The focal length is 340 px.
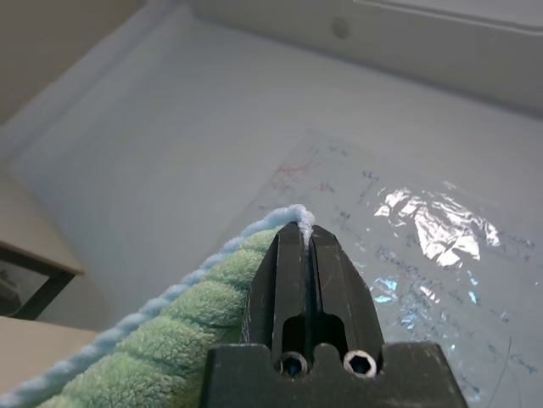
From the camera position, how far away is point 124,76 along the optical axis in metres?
2.201

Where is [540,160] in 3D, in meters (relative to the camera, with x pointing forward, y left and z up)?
(1.381, -1.145, 0.180)

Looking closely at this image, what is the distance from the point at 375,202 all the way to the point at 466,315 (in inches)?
21.42

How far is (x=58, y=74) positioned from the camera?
1981 millimetres

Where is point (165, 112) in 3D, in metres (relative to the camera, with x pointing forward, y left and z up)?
(2.035, 0.623, 0.554)

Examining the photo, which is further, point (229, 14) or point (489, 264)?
point (229, 14)

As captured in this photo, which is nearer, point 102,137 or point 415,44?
point 415,44

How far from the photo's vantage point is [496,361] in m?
1.113

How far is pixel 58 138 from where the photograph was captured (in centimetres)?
207.5

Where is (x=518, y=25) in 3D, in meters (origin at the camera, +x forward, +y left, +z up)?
(1.258, -0.960, 0.678)

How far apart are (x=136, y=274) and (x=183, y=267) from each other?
0.848 ft

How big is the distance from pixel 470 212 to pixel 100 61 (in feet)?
7.443

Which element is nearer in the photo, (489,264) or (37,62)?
(489,264)

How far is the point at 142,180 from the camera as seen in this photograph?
6.058 ft

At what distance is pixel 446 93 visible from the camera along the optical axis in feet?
5.294

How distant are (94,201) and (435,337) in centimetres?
179.4

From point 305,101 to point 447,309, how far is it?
119.2 centimetres

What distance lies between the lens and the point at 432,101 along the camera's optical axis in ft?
5.290

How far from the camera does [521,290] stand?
119.3cm

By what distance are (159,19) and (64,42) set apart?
0.644 meters

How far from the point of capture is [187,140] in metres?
1.886
